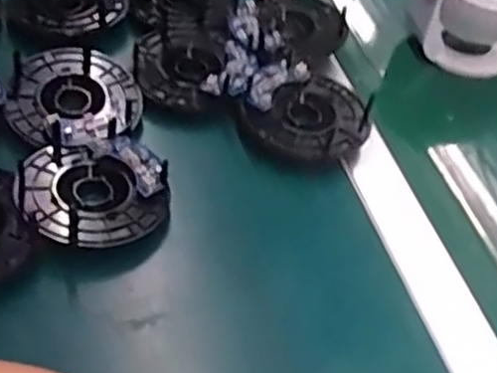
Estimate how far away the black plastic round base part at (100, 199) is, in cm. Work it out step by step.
Endpoints: (13, 192), (169, 192)
Physical size ≈ 10.8 cm
Size in the image = 169 - 13 = 156 px
Focal length ≈ 700 px
Distance = focal length * physical size / size in the image = 700 * 10.8 / 156 = 48.5 cm
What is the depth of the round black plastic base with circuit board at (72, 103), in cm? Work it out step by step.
Endpoints: (6, 96), (143, 97)
Physical size ≈ 10.4 cm
Size in the image = sqrt((143 - 6)^2 + (97 - 96)^2) = 137 px
Distance = focal length * physical size / size in the image = 700 * 10.4 / 137 = 53.1 cm
